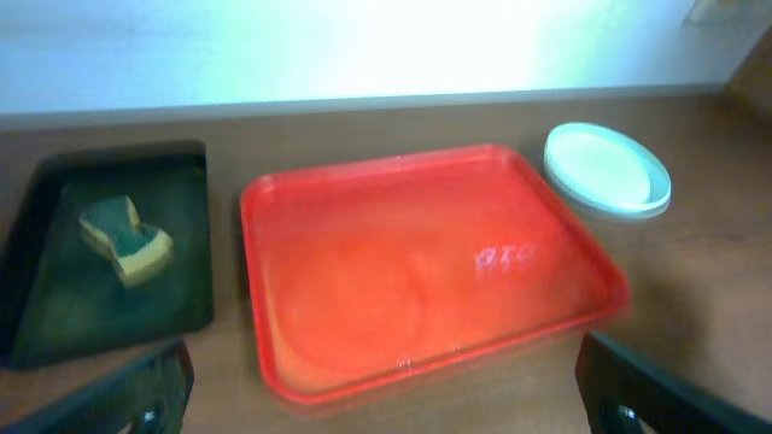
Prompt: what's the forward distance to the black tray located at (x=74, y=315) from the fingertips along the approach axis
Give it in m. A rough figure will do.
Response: 0.22 metres

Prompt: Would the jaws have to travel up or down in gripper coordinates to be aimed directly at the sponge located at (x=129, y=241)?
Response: Down

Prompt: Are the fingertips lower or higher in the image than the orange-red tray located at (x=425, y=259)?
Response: Lower

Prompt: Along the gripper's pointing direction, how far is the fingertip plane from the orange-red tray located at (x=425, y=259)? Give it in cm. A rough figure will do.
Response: 32 centimetres

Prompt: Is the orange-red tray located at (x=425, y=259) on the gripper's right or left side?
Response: Right

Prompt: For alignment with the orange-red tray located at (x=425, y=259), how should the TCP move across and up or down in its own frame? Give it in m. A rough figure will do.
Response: Right 0.04 metres and down 0.17 metres

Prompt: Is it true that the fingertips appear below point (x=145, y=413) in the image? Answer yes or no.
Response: No

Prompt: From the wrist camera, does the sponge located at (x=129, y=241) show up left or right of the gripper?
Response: Left

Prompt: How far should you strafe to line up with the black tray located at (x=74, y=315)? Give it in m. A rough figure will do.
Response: Left 0.30 metres

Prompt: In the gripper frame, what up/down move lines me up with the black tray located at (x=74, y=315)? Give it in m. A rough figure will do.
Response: Down 0.17 metres

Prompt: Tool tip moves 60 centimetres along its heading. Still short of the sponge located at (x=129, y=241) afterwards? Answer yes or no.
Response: No

